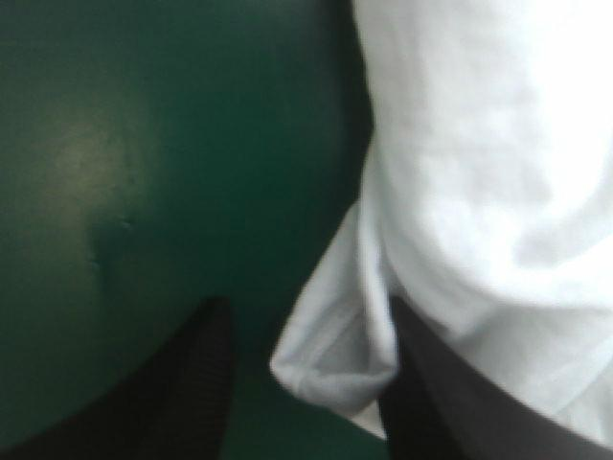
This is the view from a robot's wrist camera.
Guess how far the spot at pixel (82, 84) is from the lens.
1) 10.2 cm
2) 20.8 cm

1

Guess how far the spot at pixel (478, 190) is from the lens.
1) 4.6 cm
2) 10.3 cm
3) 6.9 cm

2

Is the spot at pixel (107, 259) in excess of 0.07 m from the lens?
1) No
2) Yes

2

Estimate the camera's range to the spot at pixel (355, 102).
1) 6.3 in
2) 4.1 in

2

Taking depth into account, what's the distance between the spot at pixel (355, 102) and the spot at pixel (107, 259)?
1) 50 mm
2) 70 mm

2

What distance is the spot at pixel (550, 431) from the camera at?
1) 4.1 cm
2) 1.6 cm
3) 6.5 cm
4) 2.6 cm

3

